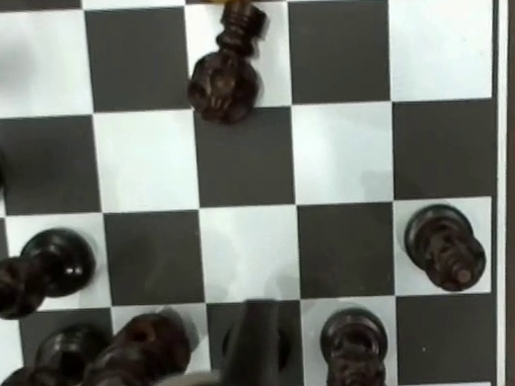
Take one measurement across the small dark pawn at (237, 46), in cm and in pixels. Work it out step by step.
Actual size ≈ 4.6 cm
Opposite edges: (212, 121), (253, 4)
Size in pixels = √((253 − 212)² + (121 − 4)²) = 124 px
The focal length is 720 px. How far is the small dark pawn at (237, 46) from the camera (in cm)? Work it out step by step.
Depth = focal length × actual size ÷ size in pixels = 720 × 4.6 ÷ 124 = 26.7 cm
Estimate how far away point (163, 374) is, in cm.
26.4
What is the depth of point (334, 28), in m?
0.28
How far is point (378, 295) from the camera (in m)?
0.30
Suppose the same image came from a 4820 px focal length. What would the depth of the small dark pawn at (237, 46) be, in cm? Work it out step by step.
Depth = focal length × actual size ÷ size in pixels = 4820 × 4.6 ÷ 124 = 178.8 cm
